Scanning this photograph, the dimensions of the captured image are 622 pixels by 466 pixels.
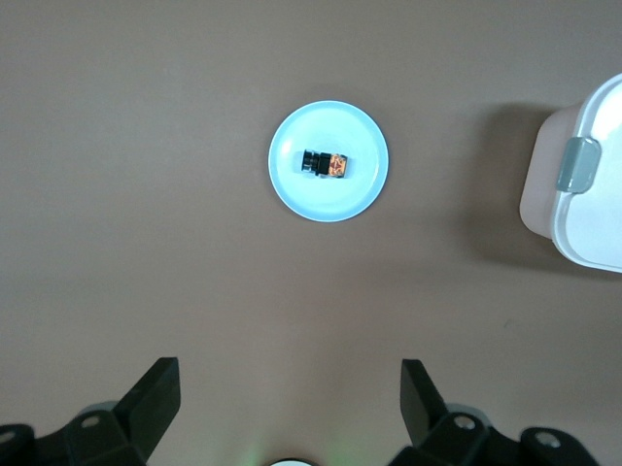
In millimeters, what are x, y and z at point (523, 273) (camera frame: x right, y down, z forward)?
(353, 61, 631)

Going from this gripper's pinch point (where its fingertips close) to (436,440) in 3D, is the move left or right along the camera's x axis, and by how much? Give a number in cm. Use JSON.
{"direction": "right", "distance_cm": 4.3}

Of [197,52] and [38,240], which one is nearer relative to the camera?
[197,52]

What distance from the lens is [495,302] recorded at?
2.103 ft

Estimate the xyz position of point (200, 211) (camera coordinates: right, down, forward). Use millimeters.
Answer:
(-188, -43, 623)

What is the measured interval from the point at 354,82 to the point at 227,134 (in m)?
0.215

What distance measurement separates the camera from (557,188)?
46.2 centimetres

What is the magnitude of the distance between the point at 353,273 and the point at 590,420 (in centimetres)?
51.3

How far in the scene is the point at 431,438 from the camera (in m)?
0.102

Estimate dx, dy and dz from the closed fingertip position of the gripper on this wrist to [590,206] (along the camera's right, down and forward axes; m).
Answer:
(0.348, -0.100, 0.291)

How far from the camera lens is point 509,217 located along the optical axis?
0.615 metres

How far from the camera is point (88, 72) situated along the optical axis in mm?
588

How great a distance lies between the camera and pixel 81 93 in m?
0.594

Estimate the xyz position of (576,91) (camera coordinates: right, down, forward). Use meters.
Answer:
(0.407, -0.226, 0.578)

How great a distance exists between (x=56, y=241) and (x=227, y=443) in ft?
1.554

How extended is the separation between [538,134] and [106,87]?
2.232ft

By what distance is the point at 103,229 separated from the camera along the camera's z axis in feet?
2.074

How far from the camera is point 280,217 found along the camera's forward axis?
62.3 centimetres

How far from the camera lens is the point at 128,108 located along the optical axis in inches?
23.48

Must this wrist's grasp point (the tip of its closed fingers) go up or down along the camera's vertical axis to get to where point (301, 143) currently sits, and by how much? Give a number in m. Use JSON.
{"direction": "up", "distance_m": 0.211}

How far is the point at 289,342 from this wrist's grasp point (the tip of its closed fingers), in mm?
513

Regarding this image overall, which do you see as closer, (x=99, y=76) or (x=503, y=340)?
(x=99, y=76)

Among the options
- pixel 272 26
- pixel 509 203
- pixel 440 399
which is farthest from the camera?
pixel 509 203

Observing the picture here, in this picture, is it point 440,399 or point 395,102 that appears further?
point 395,102

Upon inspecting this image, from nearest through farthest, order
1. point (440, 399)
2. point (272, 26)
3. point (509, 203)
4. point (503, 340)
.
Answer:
point (440, 399) < point (272, 26) < point (509, 203) < point (503, 340)

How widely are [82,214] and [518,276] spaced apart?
0.742 metres

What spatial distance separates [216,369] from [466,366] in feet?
1.463
